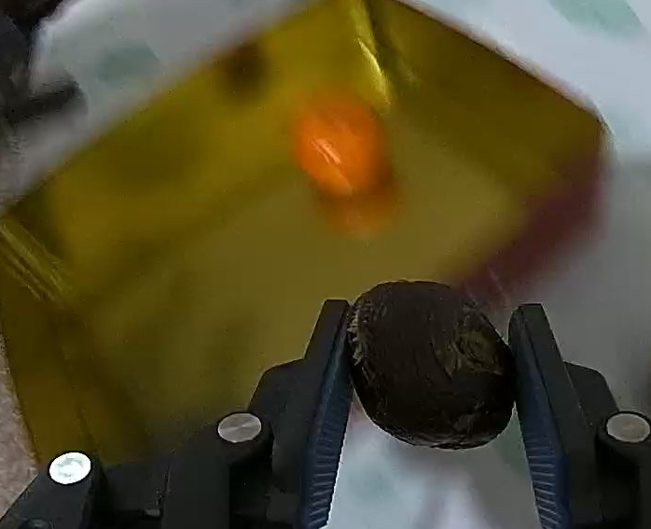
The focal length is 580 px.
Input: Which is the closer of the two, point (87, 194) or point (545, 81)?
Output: point (545, 81)
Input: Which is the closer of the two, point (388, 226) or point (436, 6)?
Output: point (388, 226)
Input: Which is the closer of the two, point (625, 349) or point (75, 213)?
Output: point (625, 349)
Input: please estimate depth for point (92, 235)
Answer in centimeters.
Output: 28.9 centimetres
